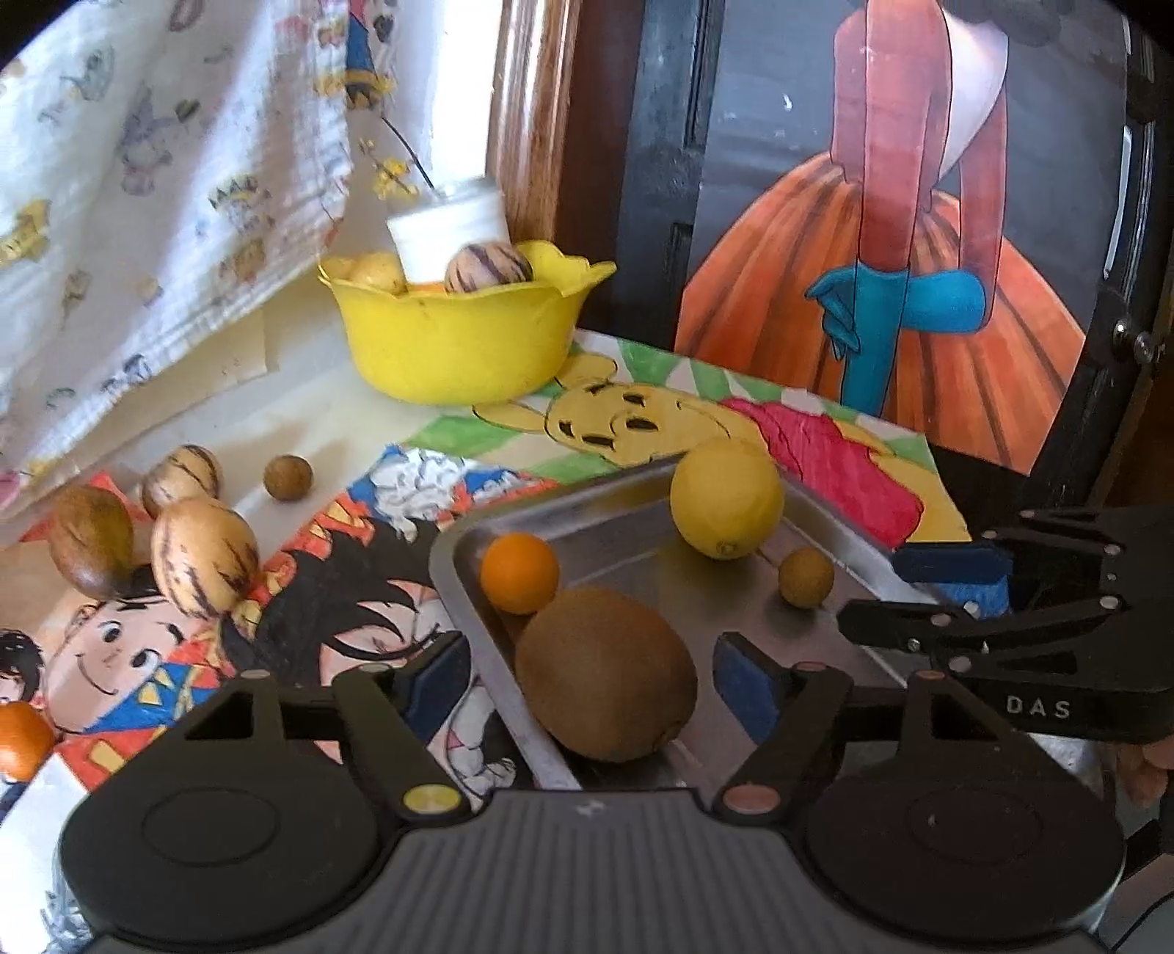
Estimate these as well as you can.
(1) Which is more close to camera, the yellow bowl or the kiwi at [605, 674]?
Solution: the kiwi
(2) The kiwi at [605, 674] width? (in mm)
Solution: roughly 59 millimeters
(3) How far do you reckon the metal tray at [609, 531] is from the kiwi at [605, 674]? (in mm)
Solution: roughly 128 millimeters
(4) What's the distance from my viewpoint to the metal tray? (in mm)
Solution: roughly 279 millimeters
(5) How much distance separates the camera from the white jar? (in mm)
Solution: roughly 305 millimeters
